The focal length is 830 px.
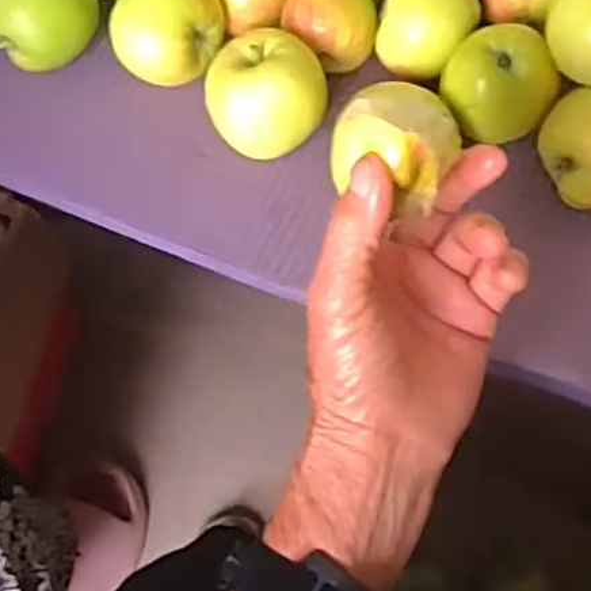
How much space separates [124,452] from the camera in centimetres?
85.0

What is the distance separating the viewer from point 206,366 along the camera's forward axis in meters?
0.89

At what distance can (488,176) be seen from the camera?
33.6cm

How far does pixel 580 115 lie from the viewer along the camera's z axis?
43.8 cm

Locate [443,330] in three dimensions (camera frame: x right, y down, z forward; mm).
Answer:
(61, 14, 339)

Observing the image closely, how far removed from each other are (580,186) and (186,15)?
0.24 metres

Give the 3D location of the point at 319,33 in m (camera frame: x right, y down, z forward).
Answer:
(0.014, -0.153, 0.480)

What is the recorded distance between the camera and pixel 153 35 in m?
0.48

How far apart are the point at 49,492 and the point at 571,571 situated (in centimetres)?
47.5

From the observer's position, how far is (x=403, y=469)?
1.019 ft

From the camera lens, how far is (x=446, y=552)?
29.10 inches

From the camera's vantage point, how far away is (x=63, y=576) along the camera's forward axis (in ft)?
1.79

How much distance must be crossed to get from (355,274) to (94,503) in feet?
1.83

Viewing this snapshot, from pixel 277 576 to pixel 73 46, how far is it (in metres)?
0.35

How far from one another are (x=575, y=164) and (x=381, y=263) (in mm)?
162

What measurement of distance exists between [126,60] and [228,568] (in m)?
0.30

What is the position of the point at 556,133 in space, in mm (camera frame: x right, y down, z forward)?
(142, -89, 448)

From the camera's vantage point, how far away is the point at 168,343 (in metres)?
0.88
